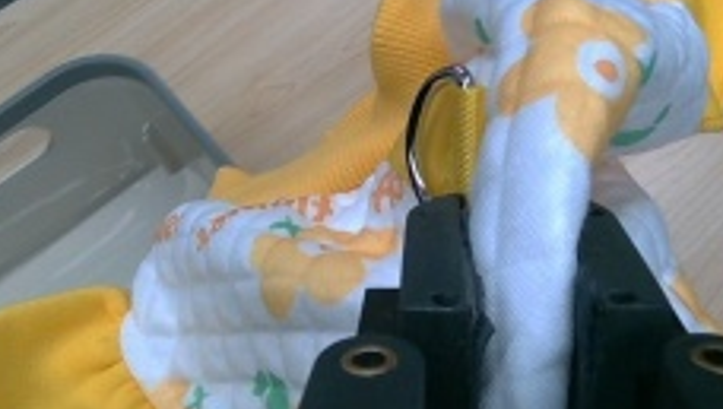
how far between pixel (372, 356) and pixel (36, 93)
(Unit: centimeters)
30.0 centimeters
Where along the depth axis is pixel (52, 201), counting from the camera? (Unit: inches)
14.6 inches
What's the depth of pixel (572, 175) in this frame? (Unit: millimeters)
86 millimeters
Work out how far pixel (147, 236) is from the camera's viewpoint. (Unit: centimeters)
38.5 centimeters
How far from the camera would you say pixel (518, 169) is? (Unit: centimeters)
8.8 centimeters
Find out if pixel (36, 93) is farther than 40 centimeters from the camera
no
